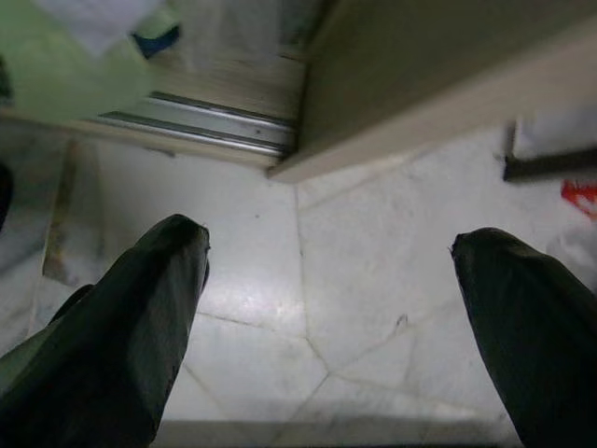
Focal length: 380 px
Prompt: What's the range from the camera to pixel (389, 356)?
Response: About 68.8 centimetres from the camera.

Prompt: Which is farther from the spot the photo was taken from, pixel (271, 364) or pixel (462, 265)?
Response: I think pixel (271, 364).

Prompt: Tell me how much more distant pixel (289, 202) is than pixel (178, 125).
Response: Estimated 11.4 centimetres.

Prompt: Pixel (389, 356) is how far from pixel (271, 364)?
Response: Roughly 21.8 centimetres in a straight line.

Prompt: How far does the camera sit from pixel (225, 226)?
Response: Pixel (225, 226) sits about 61.8 centimetres away.

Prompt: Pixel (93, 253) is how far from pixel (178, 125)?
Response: Just about 24.1 centimetres.

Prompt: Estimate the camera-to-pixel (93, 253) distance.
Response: Depth: 57.6 centimetres.

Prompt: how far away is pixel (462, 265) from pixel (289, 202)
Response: Approximately 54.2 centimetres.

